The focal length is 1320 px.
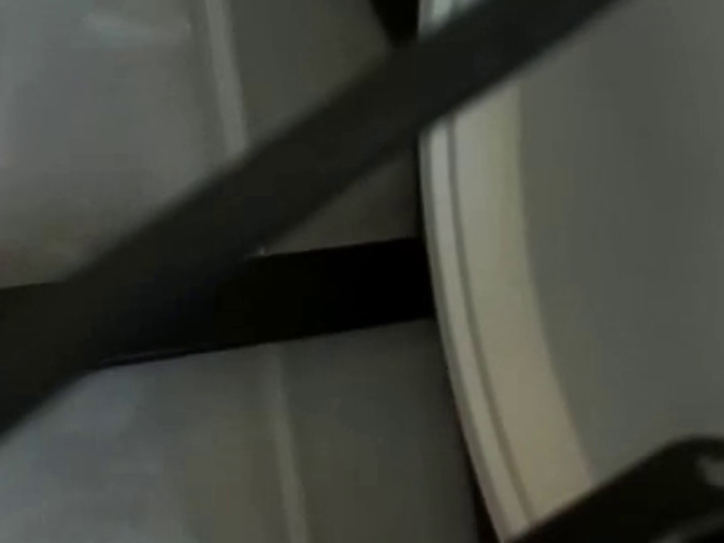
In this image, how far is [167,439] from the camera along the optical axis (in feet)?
1.365

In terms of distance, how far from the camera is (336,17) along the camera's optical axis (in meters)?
0.445

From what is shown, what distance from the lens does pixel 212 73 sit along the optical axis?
0.433 metres

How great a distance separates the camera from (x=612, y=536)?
0.357 feet

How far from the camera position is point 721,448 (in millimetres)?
118

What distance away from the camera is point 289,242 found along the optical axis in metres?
0.427

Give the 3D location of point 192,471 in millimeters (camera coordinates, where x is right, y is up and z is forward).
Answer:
(-47, -59, 416)

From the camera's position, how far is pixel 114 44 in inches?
16.86

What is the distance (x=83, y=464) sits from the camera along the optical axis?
16.13 inches

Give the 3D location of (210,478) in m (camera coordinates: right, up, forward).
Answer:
(-0.042, -0.061, 0.418)

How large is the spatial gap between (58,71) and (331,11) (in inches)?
3.31

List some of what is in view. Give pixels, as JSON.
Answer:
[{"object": "white plate", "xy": [696, 157]}, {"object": "black cable", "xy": [244, 195]}]
